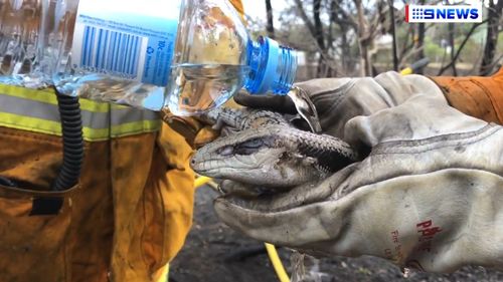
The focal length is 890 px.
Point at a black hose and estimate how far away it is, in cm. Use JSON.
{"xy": [69, 143], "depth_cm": 164.9}
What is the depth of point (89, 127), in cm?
176.3
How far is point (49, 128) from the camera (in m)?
1.728
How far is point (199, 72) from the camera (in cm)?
165.5
